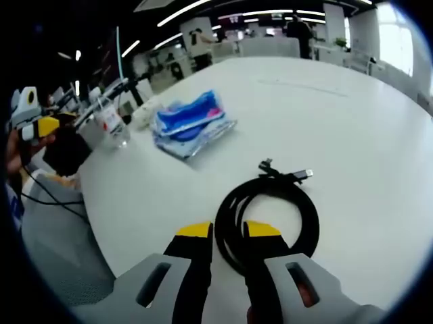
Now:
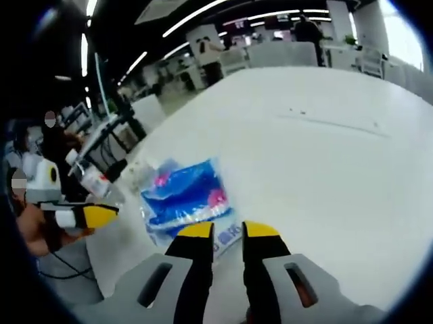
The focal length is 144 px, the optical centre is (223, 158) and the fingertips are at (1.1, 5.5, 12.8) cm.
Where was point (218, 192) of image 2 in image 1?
[214, 110]
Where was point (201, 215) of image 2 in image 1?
[203, 121]
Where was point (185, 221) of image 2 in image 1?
[190, 126]
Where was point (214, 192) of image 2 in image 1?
[211, 109]
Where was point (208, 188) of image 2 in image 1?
[207, 107]
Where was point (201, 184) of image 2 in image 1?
[204, 103]
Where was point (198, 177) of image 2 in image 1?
[203, 98]
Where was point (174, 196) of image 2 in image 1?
[184, 112]
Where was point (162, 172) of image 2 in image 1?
[170, 108]
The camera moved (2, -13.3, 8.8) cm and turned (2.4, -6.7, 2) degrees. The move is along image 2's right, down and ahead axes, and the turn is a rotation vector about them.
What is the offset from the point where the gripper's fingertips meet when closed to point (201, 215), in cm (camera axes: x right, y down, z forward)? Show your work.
Same point in image 1: (203, 121)
Lens distortion: too large to triangulate
Depth by eye ≈ 17.6 cm
Right of the camera ≈ -2.8 cm
Down from the camera ≈ 7.5 cm
Offset = (right, down, depth) − fingertips = (-2.8, 7.5, 17.6) − (1.1, 5.5, 12.8) = (-3.9, 2.0, 4.8) cm
Between the fingers? no
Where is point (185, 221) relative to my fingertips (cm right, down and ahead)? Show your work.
Same point in image 1: (190, 126)
Lens distortion: too large to triangulate
Depth by eye ≈ 17.4 cm
Right of the camera ≈ -5.2 cm
Down from the camera ≈ 8.5 cm
Offset = (right, down, depth) − fingertips = (-5.2, 8.5, 17.4) − (1.1, 5.5, 12.8) = (-6.3, 3.0, 4.6) cm
Between the fingers? no
